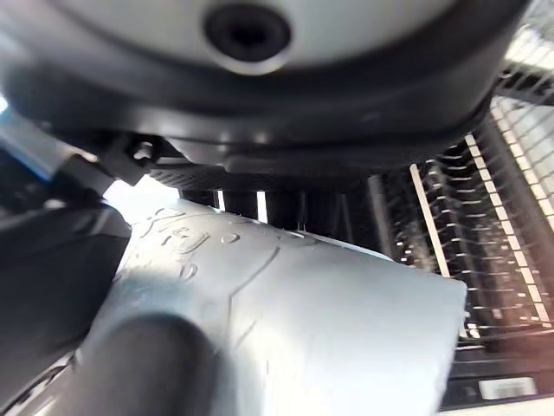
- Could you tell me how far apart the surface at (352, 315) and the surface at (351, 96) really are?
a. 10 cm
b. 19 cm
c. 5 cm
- c
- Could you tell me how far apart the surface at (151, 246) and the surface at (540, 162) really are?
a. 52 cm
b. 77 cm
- a
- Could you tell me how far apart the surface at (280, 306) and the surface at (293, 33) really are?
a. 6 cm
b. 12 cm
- a
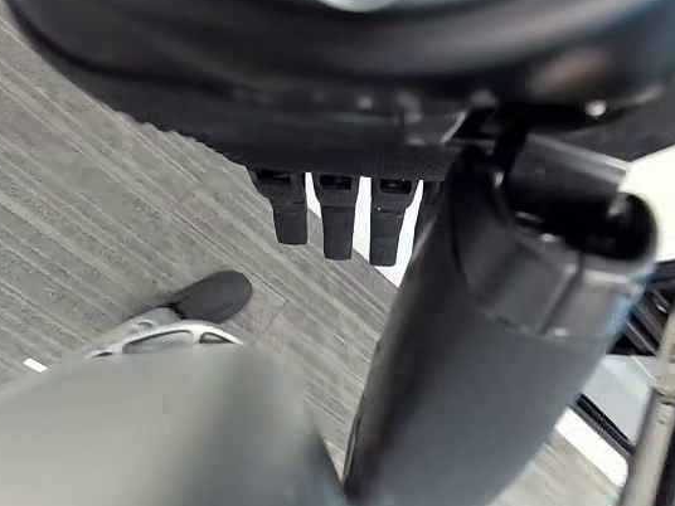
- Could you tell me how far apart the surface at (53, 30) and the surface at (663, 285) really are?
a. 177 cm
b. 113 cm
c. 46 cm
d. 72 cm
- c
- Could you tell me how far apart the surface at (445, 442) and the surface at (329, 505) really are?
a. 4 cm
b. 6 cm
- a
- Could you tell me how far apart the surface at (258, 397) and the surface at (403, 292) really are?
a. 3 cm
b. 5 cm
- b
